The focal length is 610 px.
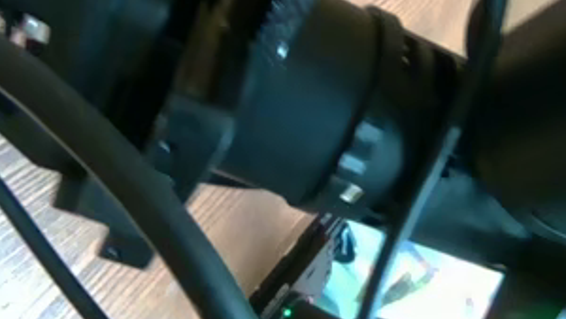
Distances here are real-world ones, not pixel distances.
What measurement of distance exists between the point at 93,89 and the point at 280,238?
0.46 meters

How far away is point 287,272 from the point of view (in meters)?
0.59

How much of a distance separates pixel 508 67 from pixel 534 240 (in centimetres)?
6.3

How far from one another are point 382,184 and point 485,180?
2.5 cm

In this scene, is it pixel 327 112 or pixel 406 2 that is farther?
pixel 406 2

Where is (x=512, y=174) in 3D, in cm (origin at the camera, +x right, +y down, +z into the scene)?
(5.1, 0.3, 13.2)

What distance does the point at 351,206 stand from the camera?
159 millimetres

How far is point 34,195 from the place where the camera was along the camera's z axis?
29.8 centimetres

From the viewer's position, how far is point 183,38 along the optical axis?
0.12 meters

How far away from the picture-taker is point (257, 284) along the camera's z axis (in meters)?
0.57

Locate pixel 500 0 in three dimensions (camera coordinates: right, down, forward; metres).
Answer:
(0.042, -0.030, 0.114)

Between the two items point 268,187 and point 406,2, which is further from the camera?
point 406,2

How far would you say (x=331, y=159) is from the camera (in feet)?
0.48

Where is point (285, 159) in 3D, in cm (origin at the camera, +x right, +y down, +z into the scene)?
(0.1, 0.0, 14.7)

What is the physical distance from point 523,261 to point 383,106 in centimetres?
7.0

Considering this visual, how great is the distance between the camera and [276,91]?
13.9 centimetres

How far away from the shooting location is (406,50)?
15.3cm

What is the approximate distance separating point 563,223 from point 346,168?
51mm

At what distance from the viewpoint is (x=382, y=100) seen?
0.477 ft

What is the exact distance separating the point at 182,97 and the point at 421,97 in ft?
0.21

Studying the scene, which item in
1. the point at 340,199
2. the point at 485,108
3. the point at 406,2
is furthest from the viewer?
the point at 406,2

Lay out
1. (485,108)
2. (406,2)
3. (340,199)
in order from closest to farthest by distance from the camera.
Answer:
(485,108), (340,199), (406,2)

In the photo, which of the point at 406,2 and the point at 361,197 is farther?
the point at 406,2
